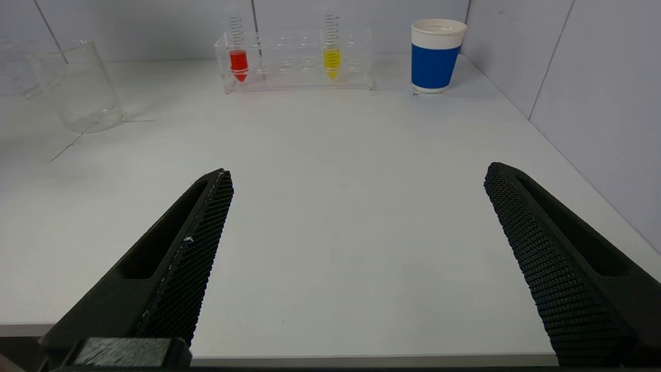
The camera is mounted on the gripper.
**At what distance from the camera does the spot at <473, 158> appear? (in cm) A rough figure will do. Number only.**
38

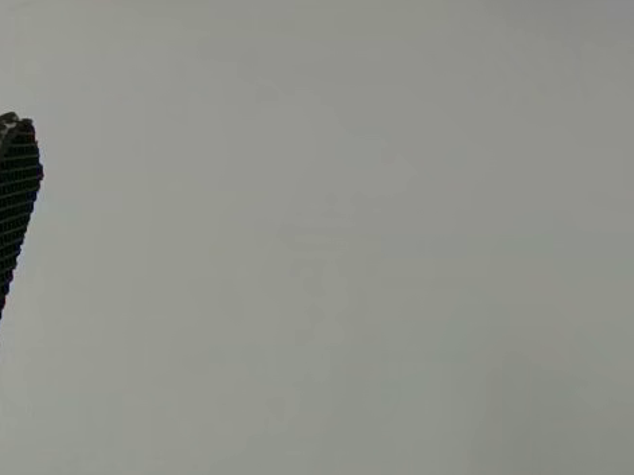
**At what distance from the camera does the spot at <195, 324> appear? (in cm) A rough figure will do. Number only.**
28

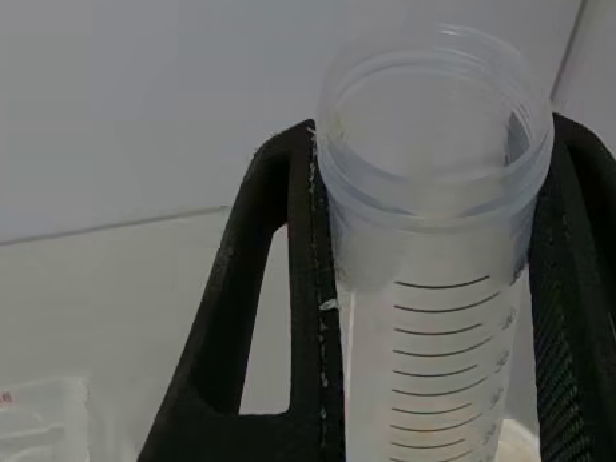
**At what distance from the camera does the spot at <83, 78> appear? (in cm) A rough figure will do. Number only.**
31

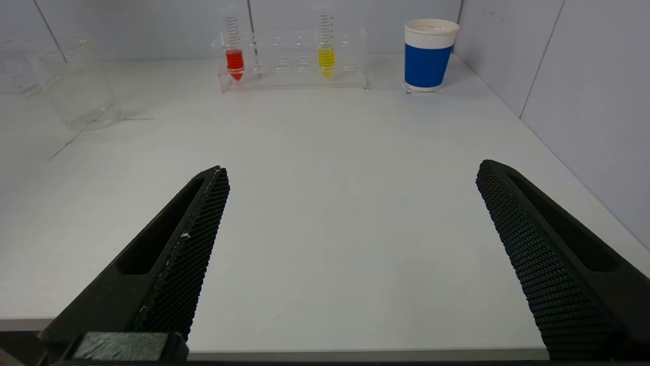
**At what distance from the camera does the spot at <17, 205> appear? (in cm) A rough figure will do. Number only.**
33

